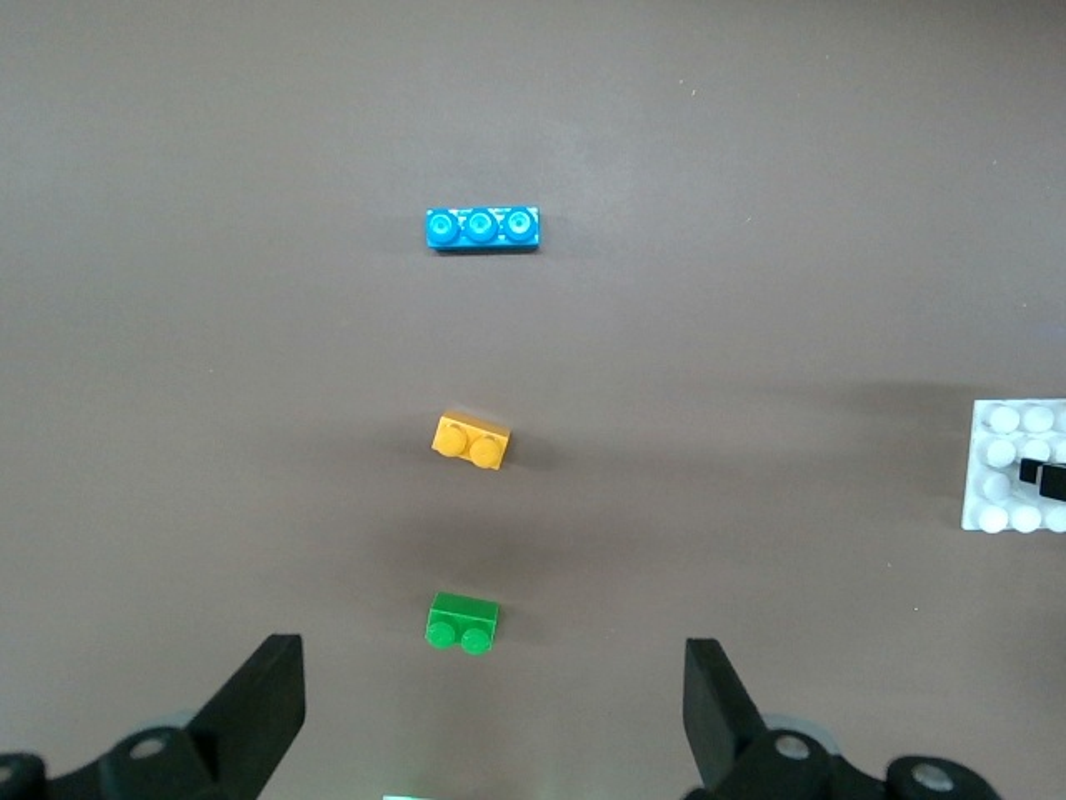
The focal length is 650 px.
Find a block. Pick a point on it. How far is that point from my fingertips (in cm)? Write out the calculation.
Where the fingertips would meet: pixel (497, 651), depth ≈ 16.4 cm
Block: pixel (463, 437), depth ≈ 56.0 cm
Ahead = object depth - fingertip depth = 56.0 - 16.4 = 39.6 cm
Right of the fingertips ≈ -5.4 cm
Down from the fingertips ≈ -3.6 cm
Total distance = √(ahead² + right² + down²) = √(39.6² + (-5.4)² + (-3.6)²) = 40.1 cm
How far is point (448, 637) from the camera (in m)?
0.590
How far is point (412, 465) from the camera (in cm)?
61.0
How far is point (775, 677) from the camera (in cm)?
64.9
